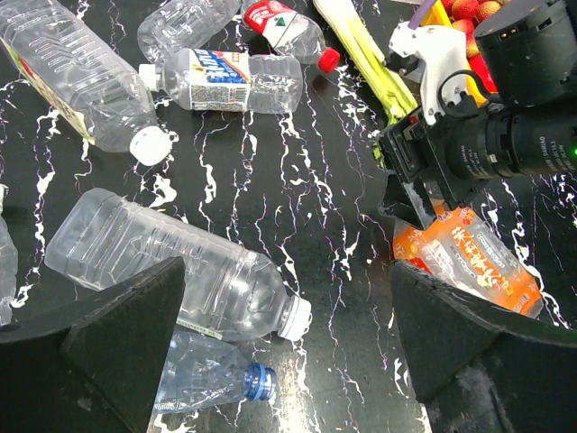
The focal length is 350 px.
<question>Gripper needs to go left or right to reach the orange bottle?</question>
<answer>right</answer>
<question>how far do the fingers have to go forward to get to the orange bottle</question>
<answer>130 millimeters</answer>
